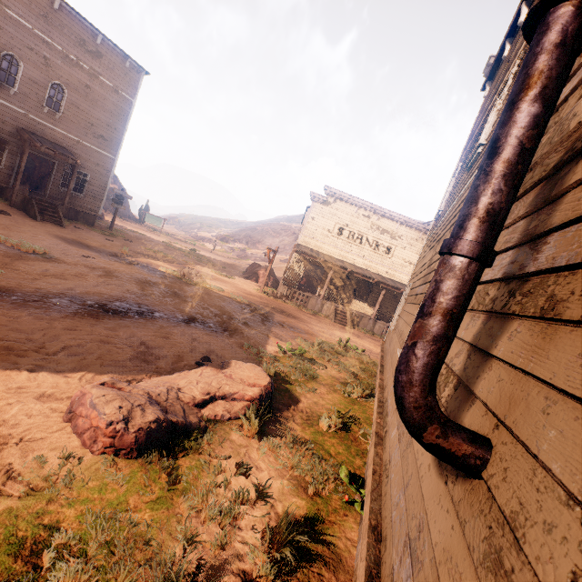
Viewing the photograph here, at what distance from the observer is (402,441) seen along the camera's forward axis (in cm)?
248

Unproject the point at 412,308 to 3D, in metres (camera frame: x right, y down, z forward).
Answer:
(2.52, 0.37, 6.05)

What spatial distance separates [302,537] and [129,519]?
60.0 inches

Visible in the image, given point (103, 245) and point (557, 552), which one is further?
point (103, 245)

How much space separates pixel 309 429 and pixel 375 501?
2.86m

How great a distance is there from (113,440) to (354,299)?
20798 millimetres

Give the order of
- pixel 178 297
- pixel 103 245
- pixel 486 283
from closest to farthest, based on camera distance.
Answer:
pixel 486 283 < pixel 178 297 < pixel 103 245

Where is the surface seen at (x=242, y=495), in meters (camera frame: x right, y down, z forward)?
(-0.52, 2.18, 3.11)

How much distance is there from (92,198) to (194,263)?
7760mm

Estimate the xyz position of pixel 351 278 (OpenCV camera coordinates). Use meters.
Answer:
(4.68, -0.95, 22.50)

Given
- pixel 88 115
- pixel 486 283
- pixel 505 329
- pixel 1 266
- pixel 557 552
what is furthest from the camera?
pixel 88 115

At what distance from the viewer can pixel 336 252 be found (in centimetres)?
2230

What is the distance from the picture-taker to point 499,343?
1411 millimetres

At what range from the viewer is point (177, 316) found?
8.41 meters

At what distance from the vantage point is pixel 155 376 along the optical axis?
4875 millimetres

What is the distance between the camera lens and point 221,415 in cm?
440

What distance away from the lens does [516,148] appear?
1.09 m

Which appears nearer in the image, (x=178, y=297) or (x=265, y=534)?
(x=265, y=534)

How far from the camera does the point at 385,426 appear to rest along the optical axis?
361 cm

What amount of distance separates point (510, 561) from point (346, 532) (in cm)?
311

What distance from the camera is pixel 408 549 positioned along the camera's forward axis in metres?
1.47

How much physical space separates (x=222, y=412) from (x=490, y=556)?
160 inches

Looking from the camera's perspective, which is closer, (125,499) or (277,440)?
(125,499)
